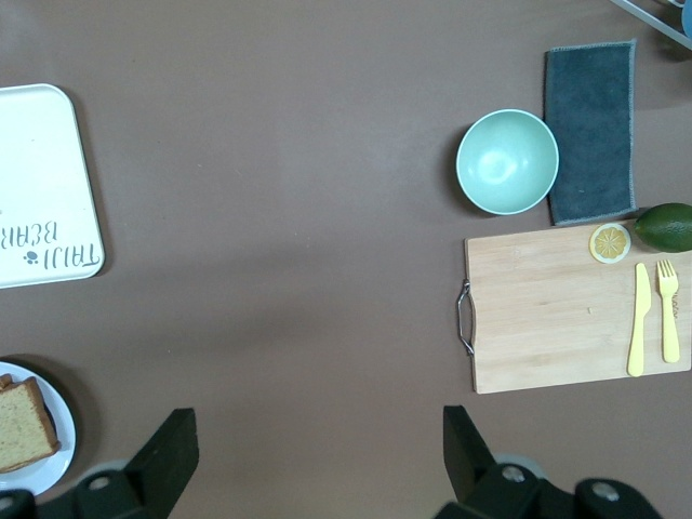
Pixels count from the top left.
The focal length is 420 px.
Q: The cutting board at (562, 308) is how far from the camera in centimetres?
A: 61.1cm
Q: I'd like the distance from the camera to the spot at pixel (10, 226). In centimetres, please.
A: 58.8cm
Q: Work out how far the spot at pixel (307, 112) is from the camera's viewpoint. In centimetres, please.
A: 57.3cm
Q: is the spot at pixel (102, 111) further away than 20cm from cam
(Y/N)
A: Y
